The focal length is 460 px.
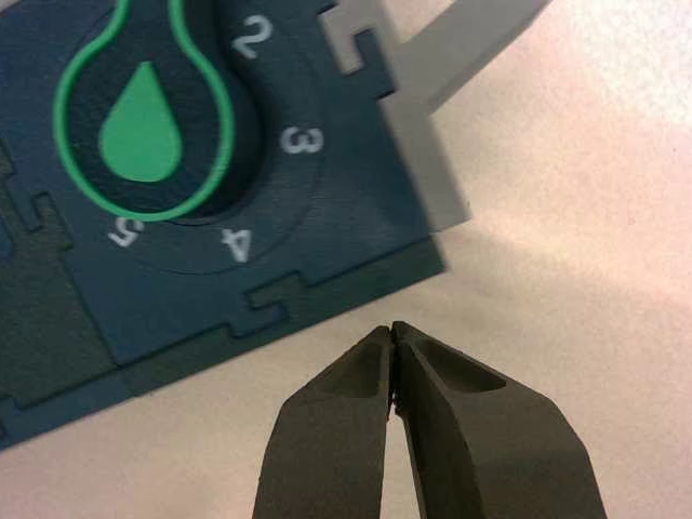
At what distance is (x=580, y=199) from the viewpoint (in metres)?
0.192

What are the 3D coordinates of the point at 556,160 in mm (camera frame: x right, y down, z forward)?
(89, -42, 191)

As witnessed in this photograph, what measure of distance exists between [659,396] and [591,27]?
16.2cm

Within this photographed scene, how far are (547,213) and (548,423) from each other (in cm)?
14.0

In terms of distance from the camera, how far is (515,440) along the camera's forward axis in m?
0.071

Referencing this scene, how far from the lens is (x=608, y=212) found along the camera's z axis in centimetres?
19.1

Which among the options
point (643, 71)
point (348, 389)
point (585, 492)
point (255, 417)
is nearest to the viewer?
point (585, 492)

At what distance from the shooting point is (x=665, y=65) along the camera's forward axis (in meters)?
0.179

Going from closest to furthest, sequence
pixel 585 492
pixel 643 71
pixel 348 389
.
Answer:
pixel 585 492, pixel 348 389, pixel 643 71

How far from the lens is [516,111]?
7.49 inches

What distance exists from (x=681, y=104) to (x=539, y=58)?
61 mm

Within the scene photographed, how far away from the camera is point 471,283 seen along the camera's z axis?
0.205 m

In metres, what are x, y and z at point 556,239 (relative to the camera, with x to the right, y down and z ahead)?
(0.092, -0.009, 0.196)

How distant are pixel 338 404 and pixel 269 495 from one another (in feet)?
0.063

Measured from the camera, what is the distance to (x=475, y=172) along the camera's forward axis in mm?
197

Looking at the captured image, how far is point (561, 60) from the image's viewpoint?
18.4 cm

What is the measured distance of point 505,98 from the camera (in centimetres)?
19.0

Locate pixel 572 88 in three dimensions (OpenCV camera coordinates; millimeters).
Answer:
(94, -71, 185)

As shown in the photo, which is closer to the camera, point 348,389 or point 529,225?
point 348,389

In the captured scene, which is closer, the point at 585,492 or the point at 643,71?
the point at 585,492

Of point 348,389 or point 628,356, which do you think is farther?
point 628,356

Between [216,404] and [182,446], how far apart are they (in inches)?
1.23

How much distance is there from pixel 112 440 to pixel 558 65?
280mm
